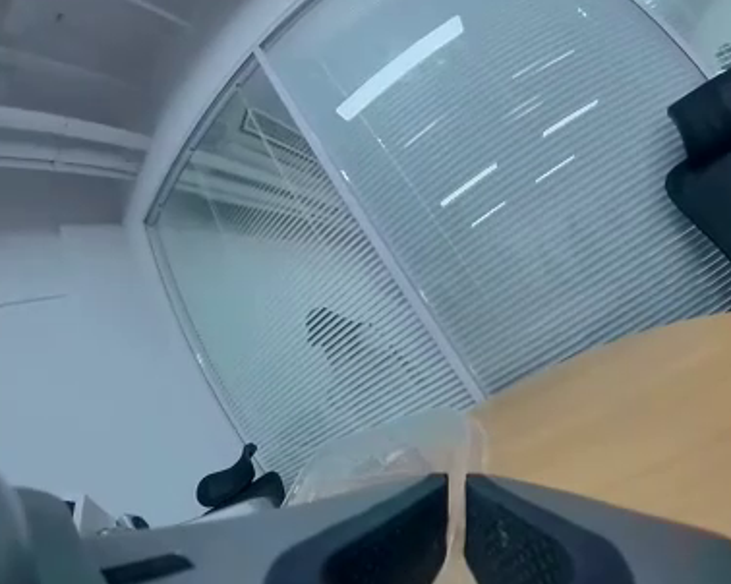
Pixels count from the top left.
am i right that the spot at x=213, y=376 is further from camera than the spot at x=416, y=53
True or false?
True
What depth would a depth sensor at the camera report for the spot at x=233, y=333? (Unit: mm) Tell me briefly.
Roughly 1275 millimetres from the viewpoint.
What's the range from the camera to the spot at x=519, y=416? (Unit: mm) Tell me briefly.
Approximately 503 millimetres.
camera to the spot at x=337, y=426 distance pls
(Unit: mm) Tell me briefly.
The depth is 1027 millimetres.
Would you say the spot at x=399, y=89 or the spot at x=227, y=457 is farther from the camera? Tell me briefly.
Looks like the spot at x=227, y=457.
Straight-line distance, the spot at x=213, y=376 to the spot at x=233, y=333? (Unit: mm) Tell me briefly.
Just about 293 millimetres.
